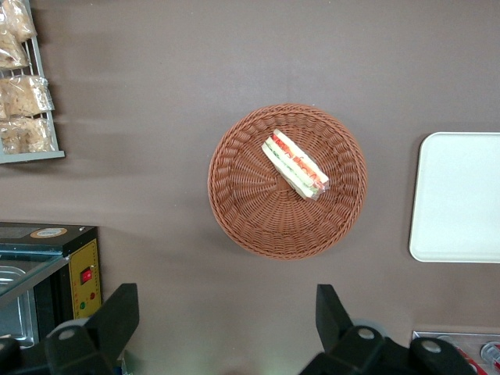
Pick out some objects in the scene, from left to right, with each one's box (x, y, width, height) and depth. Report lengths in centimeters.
gray wire rack: [0, 0, 65, 164]; 57.9 cm
bagged bread: [0, 76, 54, 40]; 56.8 cm
black and yellow machine: [0, 223, 102, 125]; 52.7 cm
bagged bread: [0, 122, 21, 33]; 56.2 cm
gray metal tray: [0, 265, 39, 82]; 55.5 cm
bagged bread: [9, 118, 46, 34]; 58.8 cm
brown wicker basket: [208, 104, 158, 155]; 61.9 cm
wrapped sandwich: [262, 129, 68, 71]; 51.6 cm
white tray: [409, 132, 91, 130]; 61.8 cm

